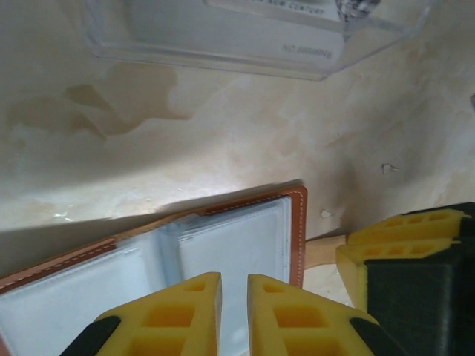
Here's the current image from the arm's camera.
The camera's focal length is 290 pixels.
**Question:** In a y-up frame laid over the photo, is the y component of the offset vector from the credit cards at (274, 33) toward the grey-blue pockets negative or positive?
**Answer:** negative

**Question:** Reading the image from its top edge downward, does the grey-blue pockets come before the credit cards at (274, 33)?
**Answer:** no

